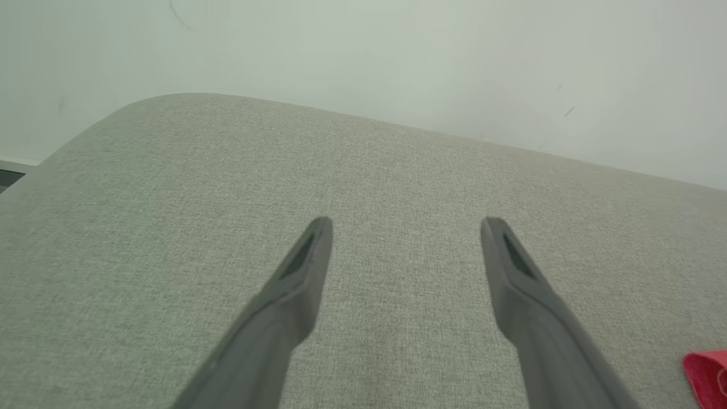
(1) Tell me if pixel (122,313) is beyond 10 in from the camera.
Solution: no
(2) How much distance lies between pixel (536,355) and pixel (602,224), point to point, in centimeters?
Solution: Best guess: 27.7 cm.
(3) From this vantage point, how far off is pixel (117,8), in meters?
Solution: It's 0.516 m away.
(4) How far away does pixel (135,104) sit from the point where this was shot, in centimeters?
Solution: Approximately 39.8 cm.
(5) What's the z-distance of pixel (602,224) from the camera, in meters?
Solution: Estimated at 0.291 m.
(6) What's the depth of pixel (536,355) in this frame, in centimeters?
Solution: The depth is 6.8 cm.
